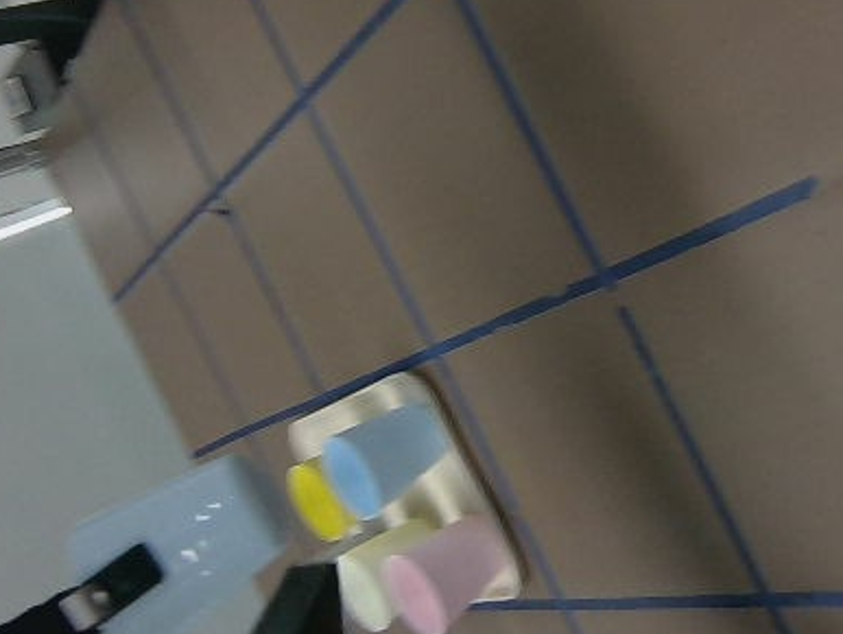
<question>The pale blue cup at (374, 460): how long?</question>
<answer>9.2 cm</answer>
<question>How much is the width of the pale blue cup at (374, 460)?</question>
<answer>5.7 cm</answer>
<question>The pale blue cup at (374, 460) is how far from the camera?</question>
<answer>74.7 cm</answer>
